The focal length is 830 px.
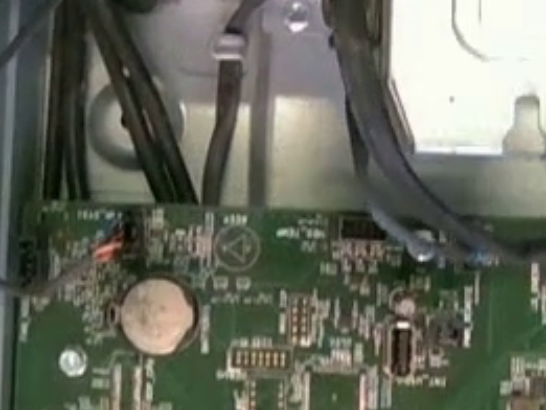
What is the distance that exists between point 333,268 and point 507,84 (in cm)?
9.4

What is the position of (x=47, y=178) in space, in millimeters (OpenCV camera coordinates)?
(-65, -8, 242)

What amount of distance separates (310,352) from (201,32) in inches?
3.89

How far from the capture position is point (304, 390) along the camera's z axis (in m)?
0.226

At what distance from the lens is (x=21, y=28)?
0.208 metres

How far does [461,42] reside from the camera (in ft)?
0.478

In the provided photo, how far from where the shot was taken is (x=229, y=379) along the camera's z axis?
227 mm

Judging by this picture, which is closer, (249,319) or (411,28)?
(411,28)

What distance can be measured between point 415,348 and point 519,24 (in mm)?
99

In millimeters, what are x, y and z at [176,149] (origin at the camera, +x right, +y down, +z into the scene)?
(-28, -16, 241)

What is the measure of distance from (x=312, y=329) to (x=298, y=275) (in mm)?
15

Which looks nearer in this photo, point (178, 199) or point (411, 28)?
point (411, 28)

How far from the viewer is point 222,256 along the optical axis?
0.748ft

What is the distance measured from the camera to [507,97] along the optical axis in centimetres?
14.4

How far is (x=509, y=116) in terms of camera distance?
0.472 ft

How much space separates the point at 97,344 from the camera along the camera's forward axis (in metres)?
0.230

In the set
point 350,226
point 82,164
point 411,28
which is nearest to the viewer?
point 411,28

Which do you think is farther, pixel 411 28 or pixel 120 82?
pixel 120 82

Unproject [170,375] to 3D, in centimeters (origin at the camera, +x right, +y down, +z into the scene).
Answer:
(-2.8, 4.7, 22.8)

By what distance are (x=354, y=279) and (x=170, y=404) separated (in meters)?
0.061

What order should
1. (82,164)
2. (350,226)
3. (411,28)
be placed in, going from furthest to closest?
(82,164) → (350,226) → (411,28)

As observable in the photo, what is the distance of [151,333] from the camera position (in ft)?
0.730

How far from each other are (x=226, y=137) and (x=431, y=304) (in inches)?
2.97
